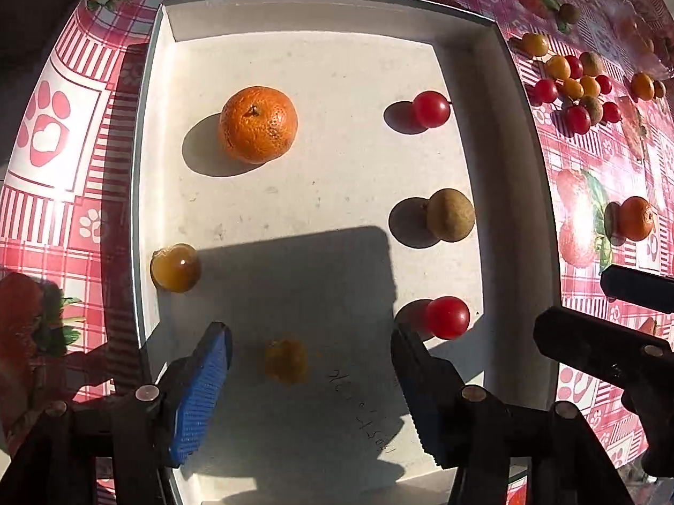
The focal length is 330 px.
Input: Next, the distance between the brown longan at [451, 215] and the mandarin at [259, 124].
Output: It's about 9.9 cm.
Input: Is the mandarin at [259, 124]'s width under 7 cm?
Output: yep
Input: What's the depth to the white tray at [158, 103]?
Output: Estimated at 15.3 cm.
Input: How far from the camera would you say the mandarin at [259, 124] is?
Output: Roughly 13.6 cm.
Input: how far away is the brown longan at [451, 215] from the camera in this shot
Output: Maybe 14.9 cm.
